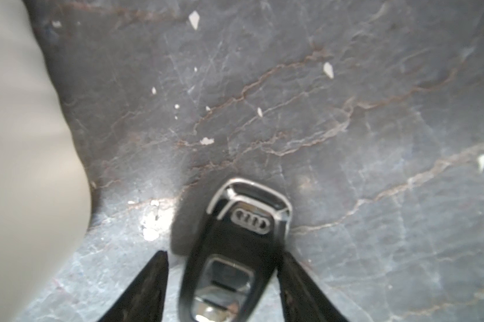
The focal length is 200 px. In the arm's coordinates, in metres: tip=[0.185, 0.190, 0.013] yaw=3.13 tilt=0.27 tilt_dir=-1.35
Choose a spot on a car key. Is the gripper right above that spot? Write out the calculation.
Car key: pixel (238, 247)
Spot straight below the gripper: (226, 259)
Error right in the picture ≈ 0.006 m
Error up in the picture ≈ 0.009 m
Picture right, in the arm's axes = (cos(yaw), sin(yaw)) = (cos(3.13), sin(3.13)) = (-1.000, 0.012)
Picture up, in the arm's axes = (-sin(yaw), cos(yaw)) = (-0.012, -1.000)
Move = error right × picture right + error up × picture up = 0.006 × (-1.000, 0.012) + 0.009 × (-0.012, -1.000) = (-0.006, -0.009) m
Target = tip + move = (0.185, 0.190) + (-0.006, -0.009) = (0.179, 0.181) m
Length of the move = √((-0.006)² + (-0.009)²) = 0.011 m
Lined up (within 0.02 m)? 0.011 < 0.02, so yes
